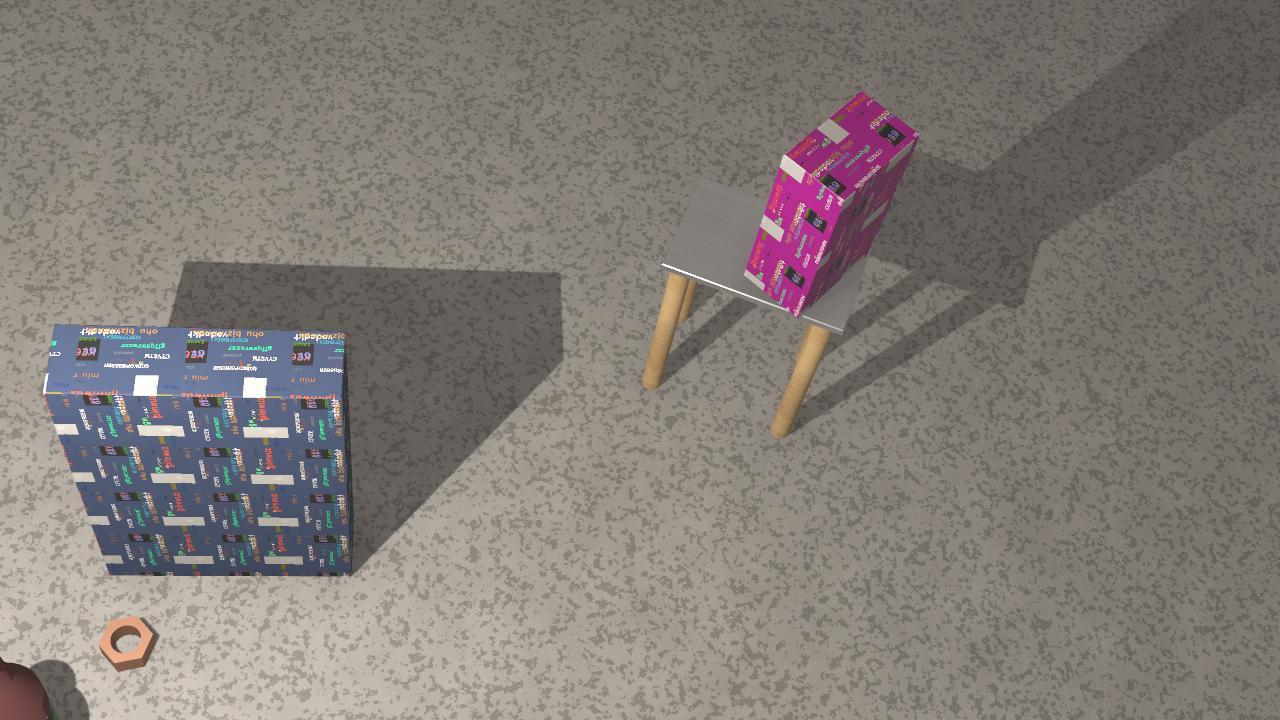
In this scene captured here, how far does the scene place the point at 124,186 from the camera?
1.579 m

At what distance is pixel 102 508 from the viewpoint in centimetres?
125.0

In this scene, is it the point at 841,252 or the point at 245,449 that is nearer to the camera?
the point at 245,449

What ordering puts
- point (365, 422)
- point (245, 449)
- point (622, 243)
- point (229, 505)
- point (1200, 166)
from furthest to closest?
point (1200, 166) > point (622, 243) > point (365, 422) > point (229, 505) > point (245, 449)

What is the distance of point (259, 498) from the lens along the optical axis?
1.251m

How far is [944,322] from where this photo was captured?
162.7 centimetres

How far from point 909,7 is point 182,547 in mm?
1071

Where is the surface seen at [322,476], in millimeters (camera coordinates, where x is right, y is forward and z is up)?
(-250, 1225, -92)

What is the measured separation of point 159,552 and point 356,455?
8.15 inches

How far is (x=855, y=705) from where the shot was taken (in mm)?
1388

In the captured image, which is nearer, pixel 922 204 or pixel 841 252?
pixel 841 252

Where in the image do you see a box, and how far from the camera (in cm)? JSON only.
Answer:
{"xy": [208, 447], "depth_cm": 117.6}

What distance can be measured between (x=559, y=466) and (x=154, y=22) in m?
0.690

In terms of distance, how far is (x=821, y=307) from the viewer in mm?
1362

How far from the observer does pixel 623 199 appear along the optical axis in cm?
165.6

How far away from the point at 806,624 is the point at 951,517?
0.627 ft

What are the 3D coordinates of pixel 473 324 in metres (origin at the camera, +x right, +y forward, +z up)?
(-0.165, 1.547, 0.035)

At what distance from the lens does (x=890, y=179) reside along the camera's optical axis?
1.281 meters
